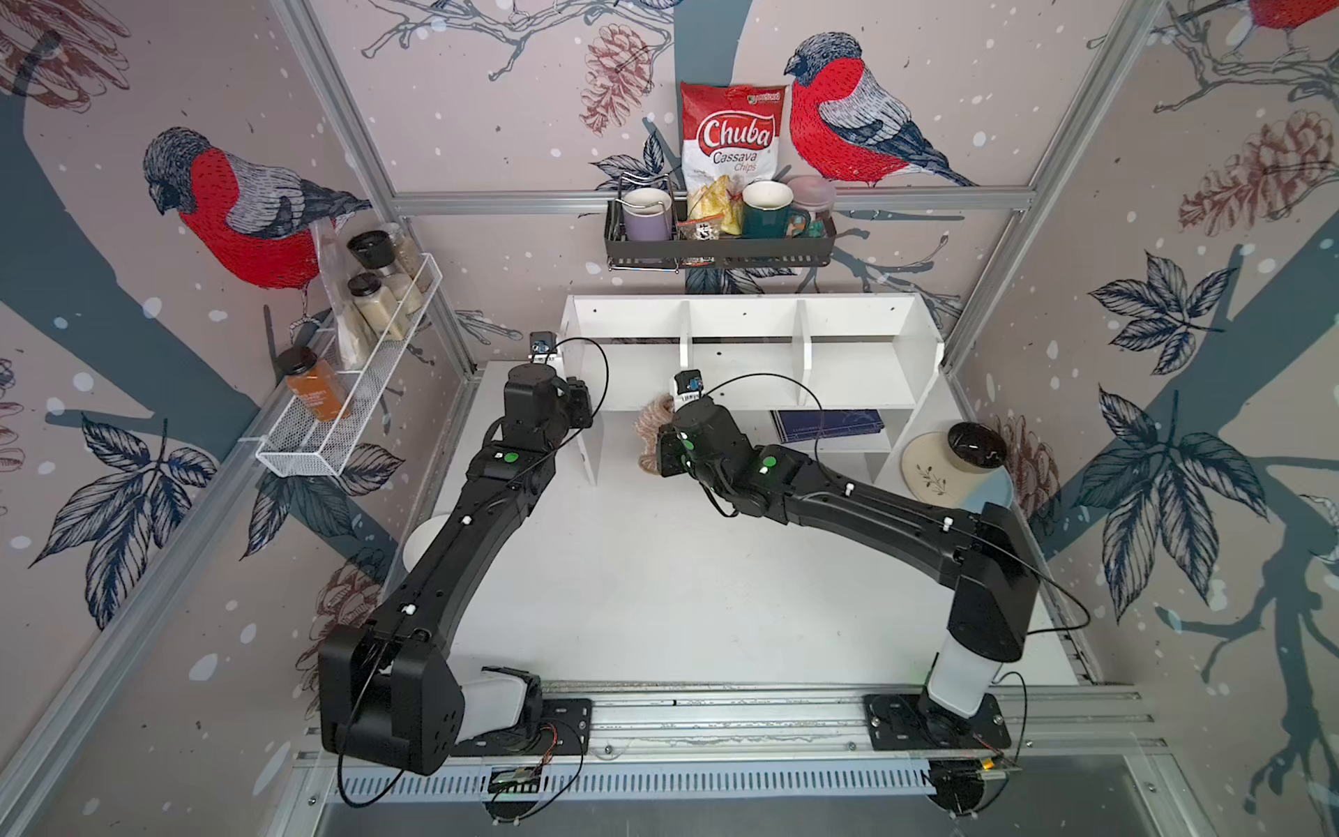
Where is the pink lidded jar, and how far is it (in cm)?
(814, 196), 85.7 cm
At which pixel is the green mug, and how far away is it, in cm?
(768, 210), 81.7 cm
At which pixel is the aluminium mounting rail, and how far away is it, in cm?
(798, 723), 76.1 cm
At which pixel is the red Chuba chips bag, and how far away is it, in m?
(736, 136), 0.802 m
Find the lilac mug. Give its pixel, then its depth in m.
(647, 210), 0.816 m
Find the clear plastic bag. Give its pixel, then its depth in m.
(351, 350), 0.714 m
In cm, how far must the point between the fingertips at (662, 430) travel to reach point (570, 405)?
16.1
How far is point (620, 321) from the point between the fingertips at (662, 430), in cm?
20.6
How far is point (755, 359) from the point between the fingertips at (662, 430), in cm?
21.9
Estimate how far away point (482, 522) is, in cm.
50.9
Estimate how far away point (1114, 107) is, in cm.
80.7
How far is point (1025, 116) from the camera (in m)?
0.861
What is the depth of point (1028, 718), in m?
0.718
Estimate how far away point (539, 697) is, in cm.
67.2
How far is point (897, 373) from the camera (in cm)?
87.2
